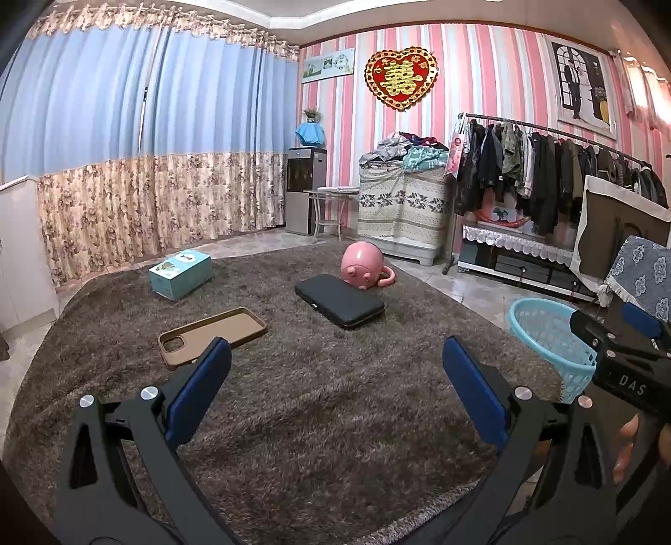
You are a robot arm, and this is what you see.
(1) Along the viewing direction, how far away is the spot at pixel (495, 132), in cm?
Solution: 153.5 cm
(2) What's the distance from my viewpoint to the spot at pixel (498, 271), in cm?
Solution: 184.6 cm
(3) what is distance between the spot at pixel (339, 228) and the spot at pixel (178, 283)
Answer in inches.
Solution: 98.3 in
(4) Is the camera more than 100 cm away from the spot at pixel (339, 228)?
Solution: Yes
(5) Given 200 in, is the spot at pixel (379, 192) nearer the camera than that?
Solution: Yes
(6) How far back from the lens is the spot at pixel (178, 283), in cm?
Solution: 38.4 cm
